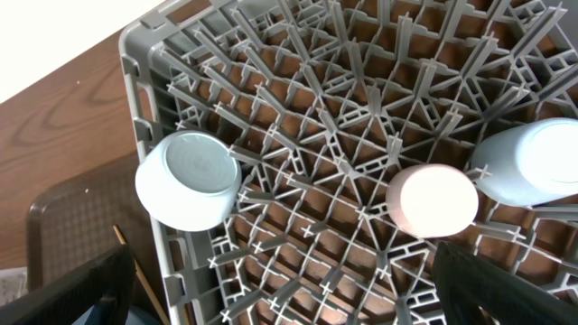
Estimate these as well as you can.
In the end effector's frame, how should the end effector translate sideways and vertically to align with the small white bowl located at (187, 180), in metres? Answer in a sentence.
In the gripper frame, pointing the fingers straight at the small white bowl located at (187, 180) calls for a shift of 0.100 metres left and 0.068 metres down.
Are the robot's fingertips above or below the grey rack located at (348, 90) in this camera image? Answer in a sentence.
In the camera image, the robot's fingertips are below the grey rack located at (348, 90).
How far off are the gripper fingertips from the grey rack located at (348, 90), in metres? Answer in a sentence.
Right now, the grey rack located at (348, 90) is 0.313 metres from the gripper tips.
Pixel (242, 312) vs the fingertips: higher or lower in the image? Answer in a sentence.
In the image, pixel (242, 312) appears lower than the fingertips.
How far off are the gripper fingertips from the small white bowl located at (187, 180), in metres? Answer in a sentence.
Right now, the small white bowl located at (187, 180) is 0.223 metres from the gripper tips.
